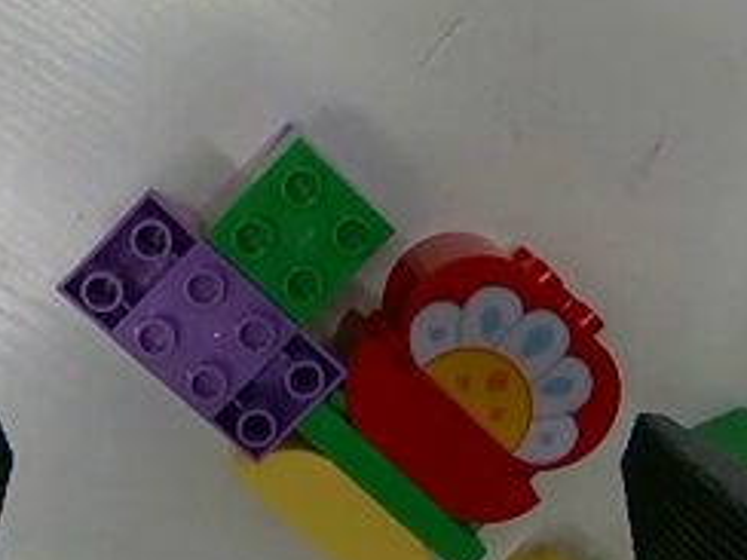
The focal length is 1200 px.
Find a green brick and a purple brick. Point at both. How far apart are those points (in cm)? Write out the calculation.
Green brick: at (295, 227), depth ≈ 27.5 cm
Purple brick: at (148, 243), depth ≈ 27.5 cm
Gap across the image ≈ 3.4 cm
Depth gap = 27.5 - 27.5 = 0.0 cm
Distance = √(gap across the image² + depth gap²) = √(3.4² + 0.0²) = 3.4 cm
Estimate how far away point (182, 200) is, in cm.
30.8
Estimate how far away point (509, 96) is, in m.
0.31
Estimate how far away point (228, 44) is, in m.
0.30
